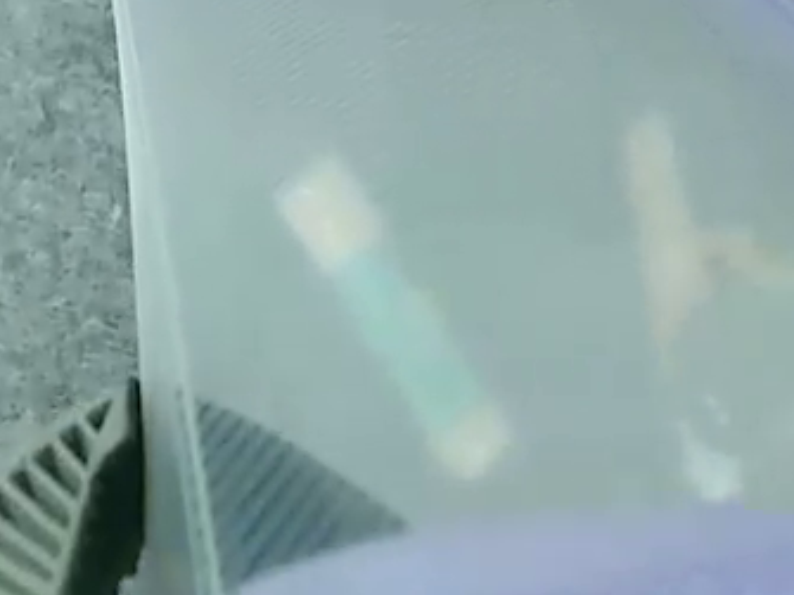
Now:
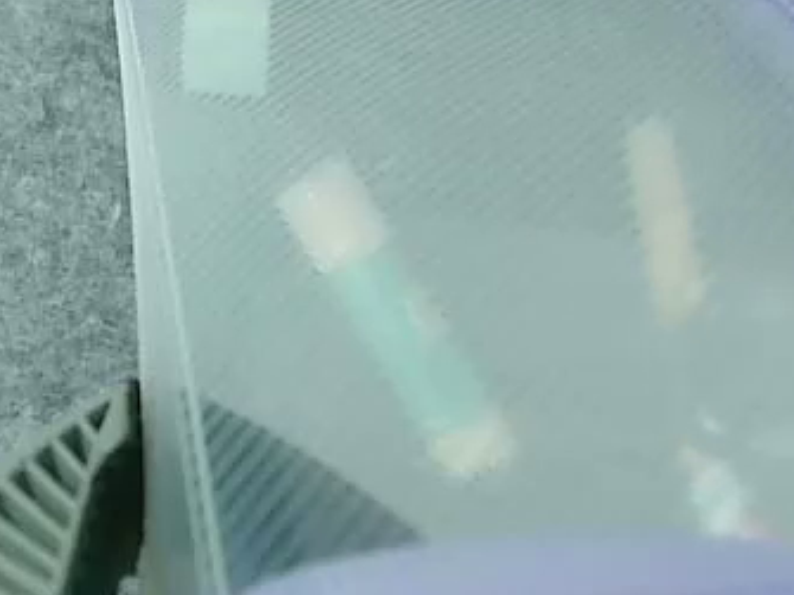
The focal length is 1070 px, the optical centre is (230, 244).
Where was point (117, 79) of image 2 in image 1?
[116, 81]
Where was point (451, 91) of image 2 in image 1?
[448, 89]
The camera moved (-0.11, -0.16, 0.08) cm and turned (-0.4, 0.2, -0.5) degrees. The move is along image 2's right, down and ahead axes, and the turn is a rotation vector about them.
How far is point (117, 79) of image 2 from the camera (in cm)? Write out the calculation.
In image 1: (116, 81)
Lens distortion: small
Corrected for the turn = (116, 81) rotated by (0.4, -0.2, 0.5) degrees = (114, 72)
Parallax in y = 72 − 79 = -7 px, too small to triangulate
Estimated depth ≈ 24.1 cm
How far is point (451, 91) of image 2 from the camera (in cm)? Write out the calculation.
In image 1: (448, 89)
Lens distortion: small
Corrected for the turn = (448, 89) rotated by (0.4, -0.2, 0.5) degrees = (446, 83)
Parallax in y = 83 − 91 = -8 px, too small to triangulate
Estimated depth ≈ 23.3 cm
